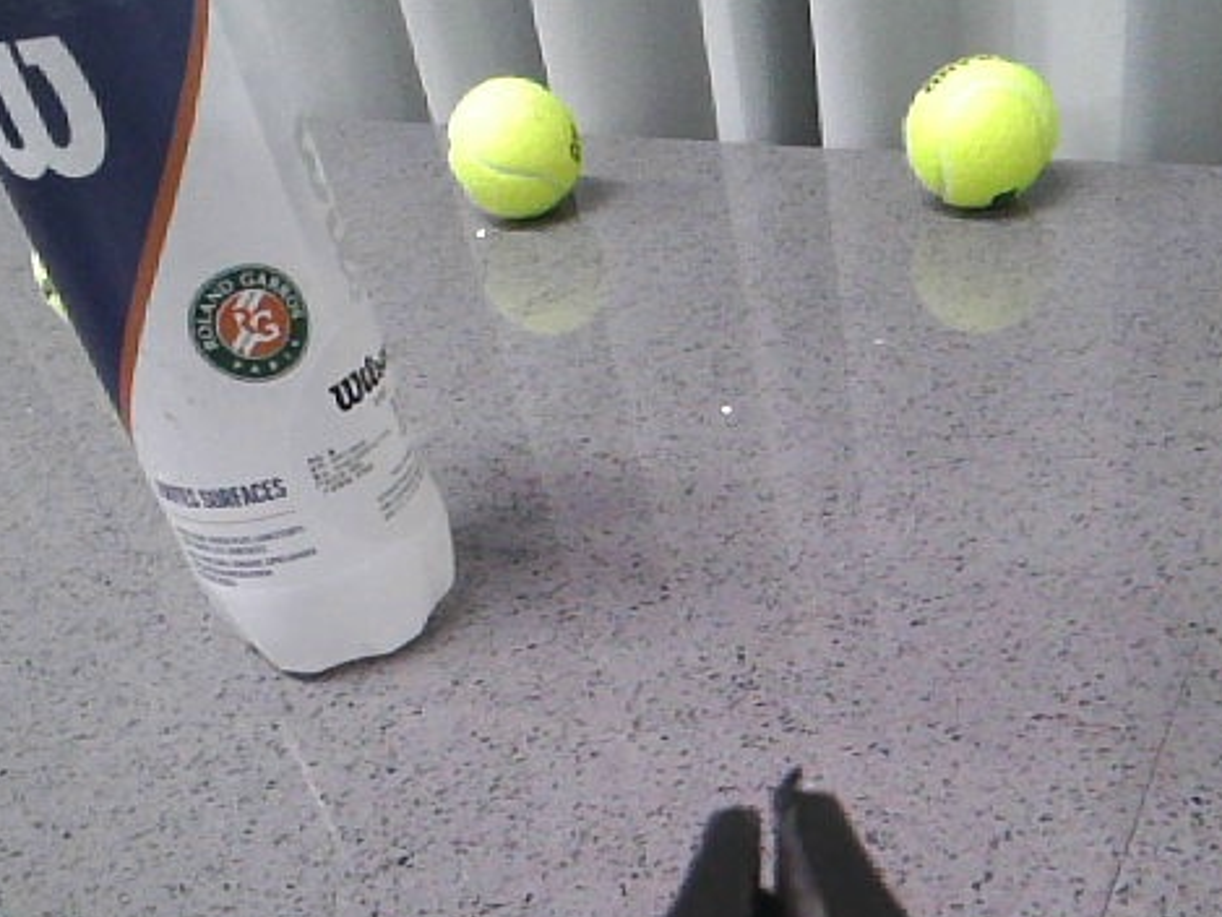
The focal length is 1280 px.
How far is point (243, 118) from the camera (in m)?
0.295
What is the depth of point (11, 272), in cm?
68.7
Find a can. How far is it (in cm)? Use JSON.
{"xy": [168, 196], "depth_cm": 29.1}
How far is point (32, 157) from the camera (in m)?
0.279
